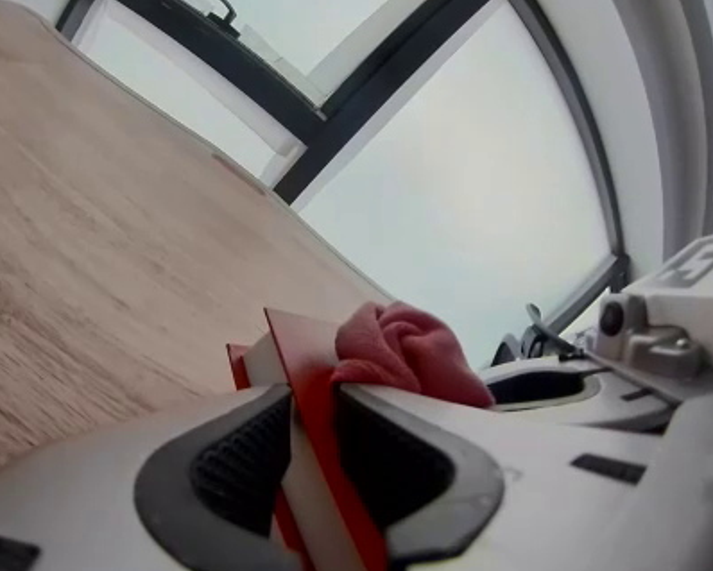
Camera-to-pixel 538,303 range? I need it in centimeters. Digits only.
Answer: 141.6
What is the distance between pixel 142,430 and pixel 81,366, measured point to point? I need it in centimeters. Digits only.
Answer: 7.2
Give the range difference of pixel 135,25 relative to pixel 303,312. I need it in centimeters. Digits only.
Answer: 12.3
How far off is pixel 545,113 from whoever took this picture? I need it in centimeters. Digits only.
Answer: 85.4
Which of pixel 142,430 and pixel 479,151 is at the greater distance from the camera?
Answer: pixel 479,151
